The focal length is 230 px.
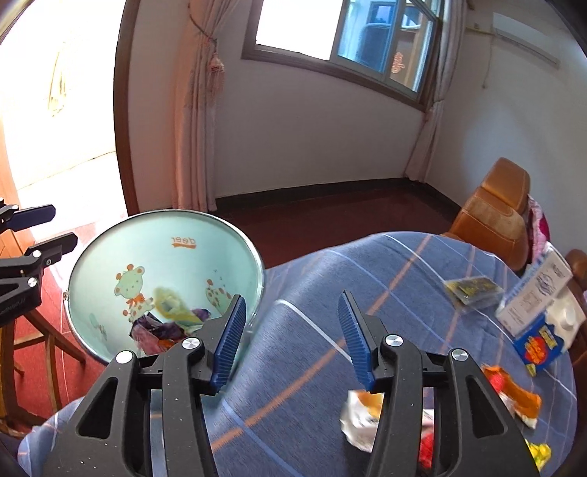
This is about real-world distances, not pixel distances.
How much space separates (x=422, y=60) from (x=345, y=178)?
1.477 m

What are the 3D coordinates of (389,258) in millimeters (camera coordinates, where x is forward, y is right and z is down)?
(263, 114, 24)

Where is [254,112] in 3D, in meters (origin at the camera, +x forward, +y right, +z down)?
(1.035, -0.193, -0.627)

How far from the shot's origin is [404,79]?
1552 mm

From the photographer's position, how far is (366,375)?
6.7 centimetres

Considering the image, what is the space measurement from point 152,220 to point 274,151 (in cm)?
109.7

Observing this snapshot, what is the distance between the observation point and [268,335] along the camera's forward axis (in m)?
0.166

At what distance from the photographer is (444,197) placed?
212.9cm

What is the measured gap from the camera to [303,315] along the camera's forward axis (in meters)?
0.185

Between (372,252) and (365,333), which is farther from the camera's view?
(372,252)

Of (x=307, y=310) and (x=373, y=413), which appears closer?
(x=373, y=413)

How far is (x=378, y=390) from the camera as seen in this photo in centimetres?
6.2

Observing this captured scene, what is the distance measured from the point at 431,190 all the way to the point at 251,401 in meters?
2.675

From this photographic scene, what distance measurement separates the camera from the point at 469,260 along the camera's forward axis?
0.303 m

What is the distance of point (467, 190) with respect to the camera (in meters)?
1.899

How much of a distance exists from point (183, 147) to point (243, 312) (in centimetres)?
92.8

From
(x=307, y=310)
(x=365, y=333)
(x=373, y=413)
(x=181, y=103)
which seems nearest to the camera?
(x=365, y=333)

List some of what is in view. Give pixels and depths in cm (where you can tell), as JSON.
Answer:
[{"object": "dark packet", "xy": [471, 290], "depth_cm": 23.4}, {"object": "orange sofa", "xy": [493, 215]}, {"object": "wooden chair", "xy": [47, 343]}, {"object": "orange wrapper", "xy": [516, 393]}, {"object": "white crumpled wrapper", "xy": [361, 419], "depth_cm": 11.1}, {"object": "blurred yellow wrapper", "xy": [172, 306], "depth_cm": 31.3}]
